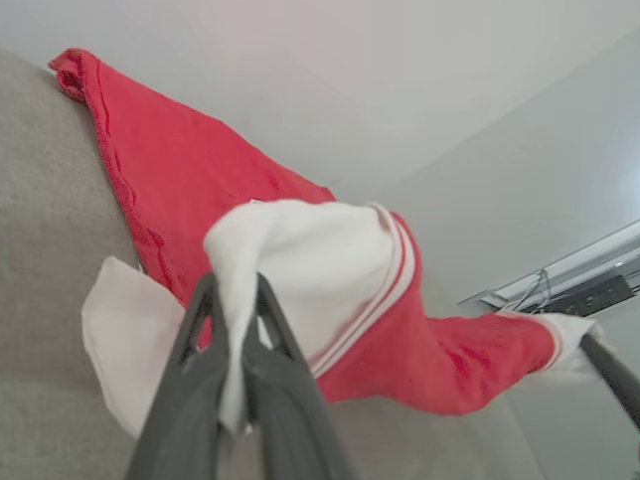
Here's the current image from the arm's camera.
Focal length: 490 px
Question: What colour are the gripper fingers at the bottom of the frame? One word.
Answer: Black

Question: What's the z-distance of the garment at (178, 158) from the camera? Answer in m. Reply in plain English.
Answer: Looks like 0.317 m.

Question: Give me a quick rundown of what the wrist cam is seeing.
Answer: A red and white piece of clothing is being held up by dark gripper fingers over a grey surface. Another dark gripper tip is at the right edge, by the far white end of the fabric. Behind it are plain pale surfaces and some dark equipment with cables.

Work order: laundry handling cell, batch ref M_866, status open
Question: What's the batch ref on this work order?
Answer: The batch ref is M_866.

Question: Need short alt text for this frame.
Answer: Gripper holding a red and white garment

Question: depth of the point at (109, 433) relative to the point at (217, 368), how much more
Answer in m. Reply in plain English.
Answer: 0.107 m more distance.

